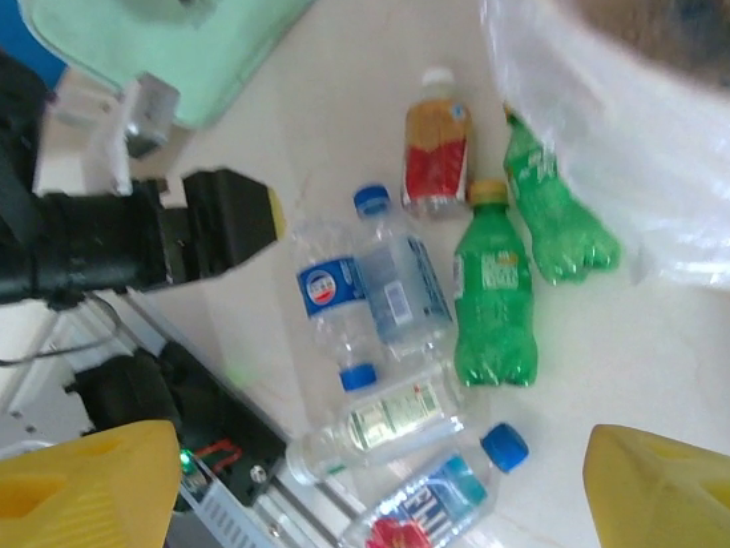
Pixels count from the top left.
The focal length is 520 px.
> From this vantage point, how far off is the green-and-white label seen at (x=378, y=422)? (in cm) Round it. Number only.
40
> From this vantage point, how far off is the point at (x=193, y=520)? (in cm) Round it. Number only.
53
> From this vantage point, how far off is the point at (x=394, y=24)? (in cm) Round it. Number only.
54
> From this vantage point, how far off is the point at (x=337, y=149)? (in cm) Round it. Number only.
54
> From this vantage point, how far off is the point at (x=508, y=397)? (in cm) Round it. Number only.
42
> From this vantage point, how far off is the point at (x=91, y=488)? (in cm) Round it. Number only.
7
